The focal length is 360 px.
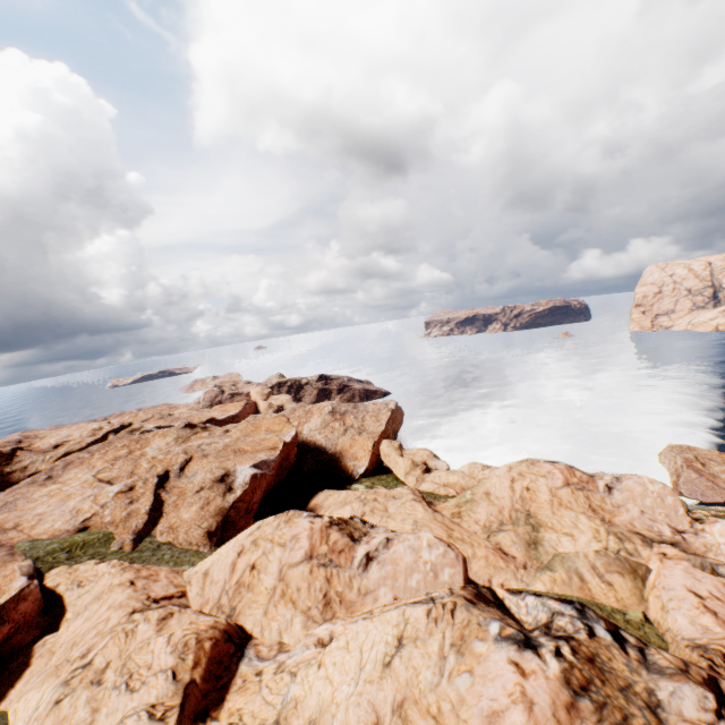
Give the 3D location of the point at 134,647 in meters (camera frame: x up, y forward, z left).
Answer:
(-13.73, 17.47, 11.00)

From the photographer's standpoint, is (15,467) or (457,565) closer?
(457,565)

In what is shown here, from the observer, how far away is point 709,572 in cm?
2344

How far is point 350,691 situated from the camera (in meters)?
12.7

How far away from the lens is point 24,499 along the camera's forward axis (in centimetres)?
4191

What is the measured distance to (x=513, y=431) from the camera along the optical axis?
70500 millimetres

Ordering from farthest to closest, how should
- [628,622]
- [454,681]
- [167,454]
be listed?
[167,454] > [628,622] > [454,681]

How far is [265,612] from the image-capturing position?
21125 mm

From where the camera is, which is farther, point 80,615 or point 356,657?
point 80,615

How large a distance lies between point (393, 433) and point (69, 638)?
55.8 metres

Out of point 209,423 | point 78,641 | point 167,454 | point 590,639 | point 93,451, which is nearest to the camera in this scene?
point 590,639

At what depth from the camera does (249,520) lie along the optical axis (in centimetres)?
3750

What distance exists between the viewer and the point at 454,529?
105 feet

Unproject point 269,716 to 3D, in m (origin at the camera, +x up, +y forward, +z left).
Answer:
(-14.13, 14.47, 3.73)

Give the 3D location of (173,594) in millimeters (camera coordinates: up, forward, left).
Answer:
(-14818, 23188, 12065)

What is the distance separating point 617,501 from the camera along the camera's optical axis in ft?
108

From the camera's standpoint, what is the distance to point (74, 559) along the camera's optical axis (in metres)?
30.2

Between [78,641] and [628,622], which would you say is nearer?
[78,641]

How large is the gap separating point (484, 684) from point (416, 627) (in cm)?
287

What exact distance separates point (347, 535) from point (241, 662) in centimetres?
936

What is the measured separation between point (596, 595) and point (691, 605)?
15.8ft

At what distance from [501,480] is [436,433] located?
38656mm

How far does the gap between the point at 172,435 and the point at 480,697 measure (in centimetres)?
6213
